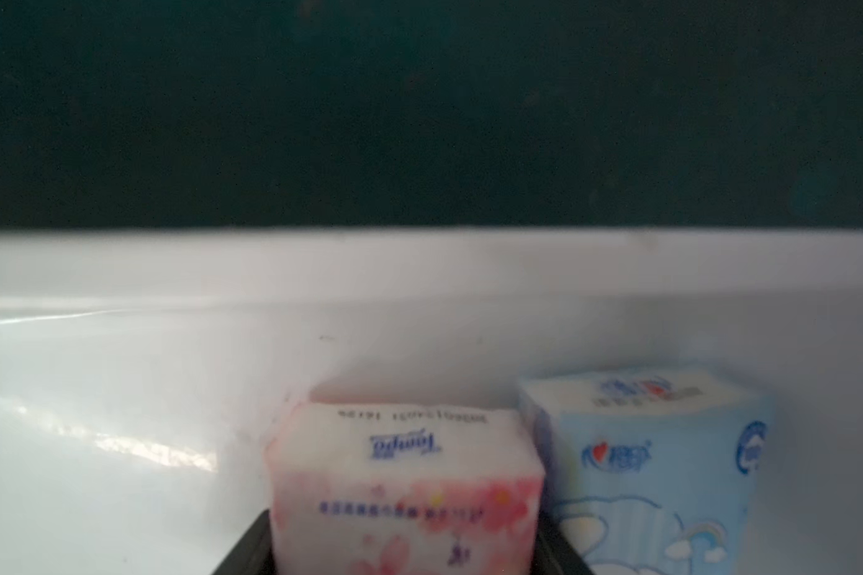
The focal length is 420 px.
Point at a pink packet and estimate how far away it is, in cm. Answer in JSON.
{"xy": [406, 489], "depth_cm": 7.2}
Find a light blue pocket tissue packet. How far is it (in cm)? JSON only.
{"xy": [650, 440], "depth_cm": 8.5}
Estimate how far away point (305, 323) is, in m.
0.100
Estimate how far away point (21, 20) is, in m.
0.085
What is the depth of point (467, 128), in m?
0.103
